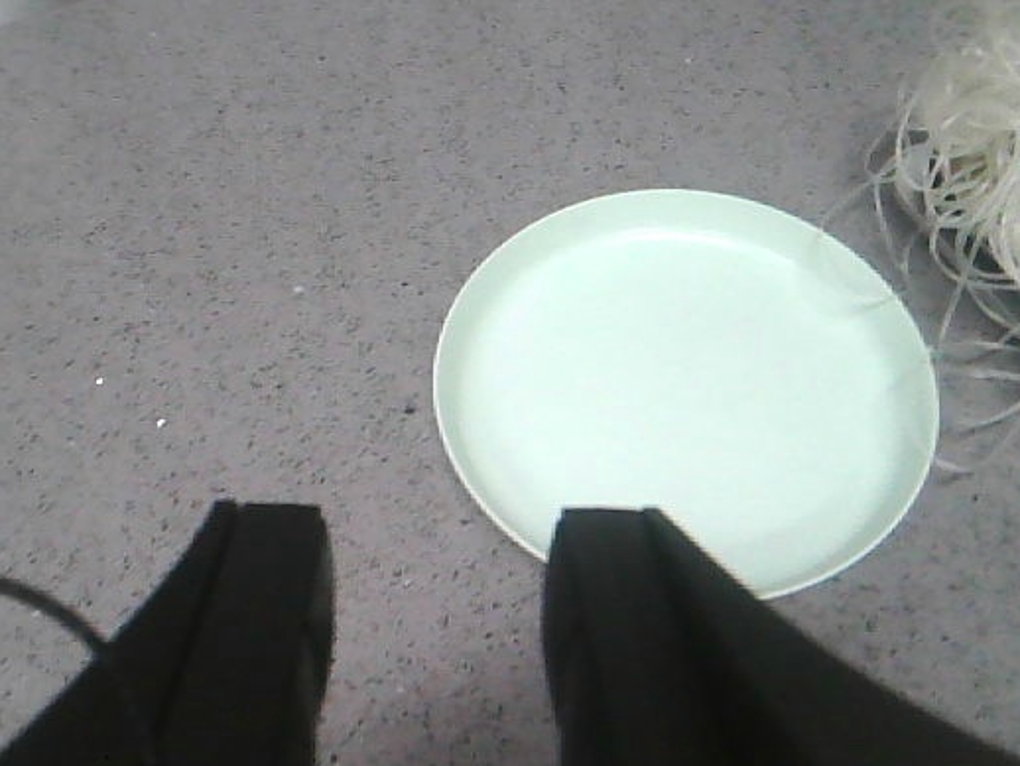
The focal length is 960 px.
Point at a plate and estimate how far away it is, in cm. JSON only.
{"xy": [682, 351], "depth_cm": 39.8}
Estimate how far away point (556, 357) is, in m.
0.403
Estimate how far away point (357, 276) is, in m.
0.443
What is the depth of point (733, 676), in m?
0.079
